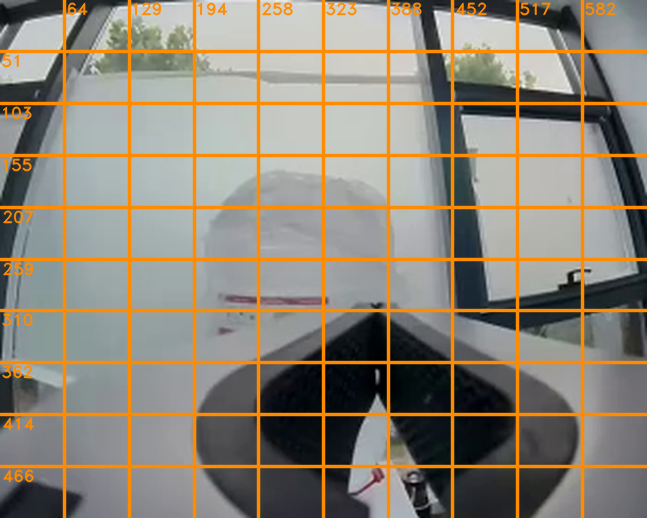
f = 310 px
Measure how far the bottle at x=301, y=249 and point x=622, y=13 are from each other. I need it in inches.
72.1 inches
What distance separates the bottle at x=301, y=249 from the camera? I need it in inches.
14.8 inches
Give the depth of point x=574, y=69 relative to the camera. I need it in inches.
43.7 inches
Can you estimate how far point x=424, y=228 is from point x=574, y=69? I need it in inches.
50.2 inches
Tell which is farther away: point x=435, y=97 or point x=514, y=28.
Point x=514, y=28
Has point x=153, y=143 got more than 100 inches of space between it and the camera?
No
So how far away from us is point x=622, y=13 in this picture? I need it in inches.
30.3 inches
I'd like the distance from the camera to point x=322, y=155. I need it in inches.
41.1 inches
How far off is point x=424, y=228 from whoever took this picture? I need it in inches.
39.9 inches
